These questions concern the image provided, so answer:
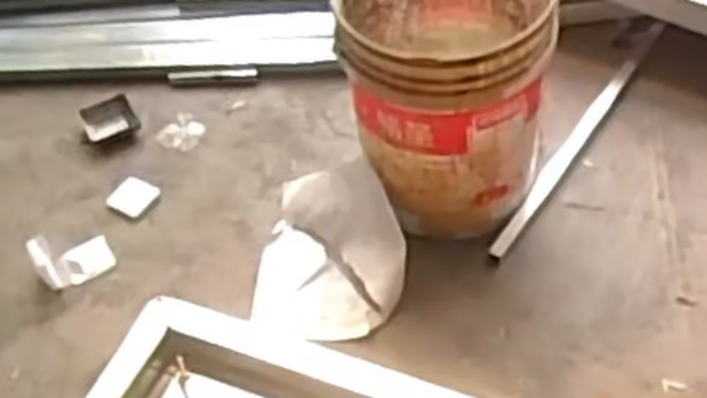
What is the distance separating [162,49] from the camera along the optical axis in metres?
2.05

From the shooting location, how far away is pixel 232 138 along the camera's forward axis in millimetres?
1860

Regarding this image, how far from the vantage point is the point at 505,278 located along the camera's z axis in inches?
62.61

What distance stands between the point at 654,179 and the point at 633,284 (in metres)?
0.23

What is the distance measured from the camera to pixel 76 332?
64.60 inches

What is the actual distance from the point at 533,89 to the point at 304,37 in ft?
2.07

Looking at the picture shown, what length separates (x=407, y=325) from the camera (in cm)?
154.8

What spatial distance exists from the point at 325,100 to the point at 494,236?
1.429 feet

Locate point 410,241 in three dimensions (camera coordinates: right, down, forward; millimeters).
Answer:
(91, 68, 1690)

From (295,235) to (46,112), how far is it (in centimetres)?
58.0

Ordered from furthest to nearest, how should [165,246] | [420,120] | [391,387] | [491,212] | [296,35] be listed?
[296,35]
[165,246]
[491,212]
[420,120]
[391,387]

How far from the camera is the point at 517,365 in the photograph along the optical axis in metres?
1.51

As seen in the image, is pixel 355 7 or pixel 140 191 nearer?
pixel 355 7

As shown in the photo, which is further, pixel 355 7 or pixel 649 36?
pixel 649 36

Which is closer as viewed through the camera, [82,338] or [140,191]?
[82,338]

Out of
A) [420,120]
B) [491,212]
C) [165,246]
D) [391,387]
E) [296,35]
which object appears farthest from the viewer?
[296,35]

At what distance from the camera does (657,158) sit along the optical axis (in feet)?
5.64

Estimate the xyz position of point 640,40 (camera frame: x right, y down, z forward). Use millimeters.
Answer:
(513, -283, 1881)

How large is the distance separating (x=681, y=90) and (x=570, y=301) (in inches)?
18.98

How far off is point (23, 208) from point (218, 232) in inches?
13.37

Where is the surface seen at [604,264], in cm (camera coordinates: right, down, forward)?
(38.2, 9.9, 159.0)

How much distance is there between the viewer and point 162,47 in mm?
2048

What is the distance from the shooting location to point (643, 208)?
65.12 inches
